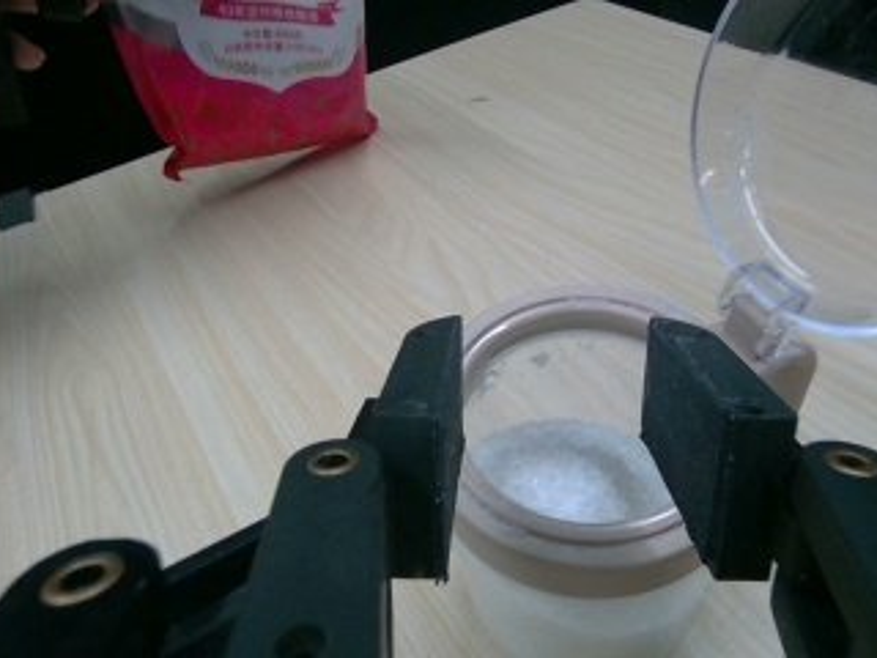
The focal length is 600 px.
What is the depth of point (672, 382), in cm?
9.0
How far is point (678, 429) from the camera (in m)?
0.089
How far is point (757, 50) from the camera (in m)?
0.135
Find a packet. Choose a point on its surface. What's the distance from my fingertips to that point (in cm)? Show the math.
Where the fingertips would meet: at (550, 363), depth ~ 11.2 cm
Packet: at (245, 67), depth ~ 34.8 cm
Forward = object depth - fingertip depth = 34.8 - 11.2 = 23.6 cm
Right of the fingertips ~ -16.0 cm
Down from the fingertips ~ -16.0 cm
Distance = sqrt(forward**2 + right**2 + down**2) = sqrt(23.6**2 + (-16.0)**2 + (-16.0)**2) = 32.7 cm
